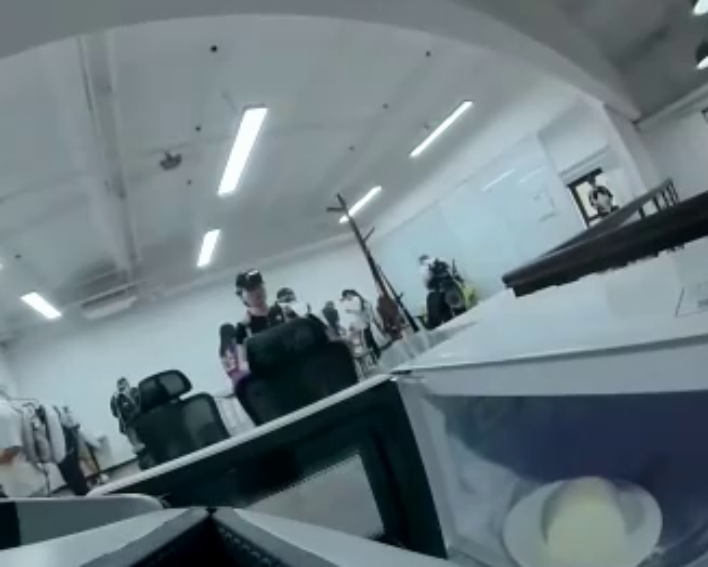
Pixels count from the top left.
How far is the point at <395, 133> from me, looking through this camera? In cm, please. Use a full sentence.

The distance between the lens and the point at <395, 133> is 514.2 centimetres.

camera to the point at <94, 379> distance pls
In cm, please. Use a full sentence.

Seen from the camera, the point at <94, 379> lies at a depth of 350.5 centimetres.

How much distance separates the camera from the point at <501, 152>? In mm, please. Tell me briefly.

The point at <501, 152> sits 5008 millimetres from the camera.

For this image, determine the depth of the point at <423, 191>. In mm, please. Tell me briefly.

The depth of the point at <423, 191> is 5851 millimetres.

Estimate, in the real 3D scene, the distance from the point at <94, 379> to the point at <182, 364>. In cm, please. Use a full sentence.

A straight line from the point at <94, 379> to the point at <182, 364> would be 138.7 centimetres long.

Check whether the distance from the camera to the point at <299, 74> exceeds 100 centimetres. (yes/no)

Yes.

